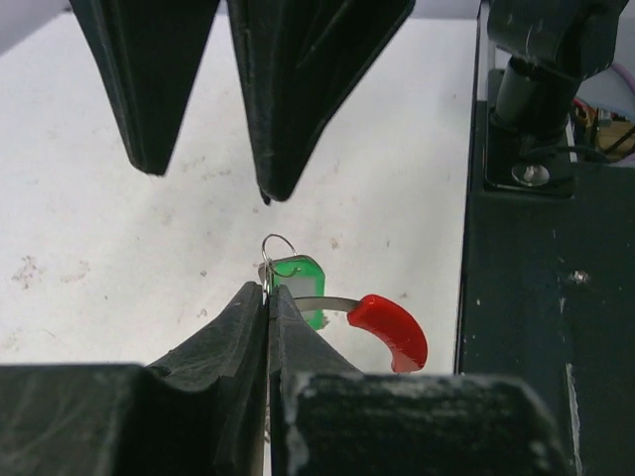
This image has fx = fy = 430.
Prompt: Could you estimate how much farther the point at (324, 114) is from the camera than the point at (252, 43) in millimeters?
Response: 23 mm

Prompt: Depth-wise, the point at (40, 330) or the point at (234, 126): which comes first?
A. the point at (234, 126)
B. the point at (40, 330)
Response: B

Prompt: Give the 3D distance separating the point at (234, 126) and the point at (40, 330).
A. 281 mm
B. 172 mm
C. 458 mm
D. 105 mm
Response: A

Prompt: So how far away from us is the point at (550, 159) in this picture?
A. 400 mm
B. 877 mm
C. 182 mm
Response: A

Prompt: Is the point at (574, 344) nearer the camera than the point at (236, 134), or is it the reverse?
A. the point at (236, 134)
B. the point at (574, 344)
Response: B

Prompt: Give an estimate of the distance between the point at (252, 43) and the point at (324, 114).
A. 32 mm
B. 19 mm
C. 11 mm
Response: A

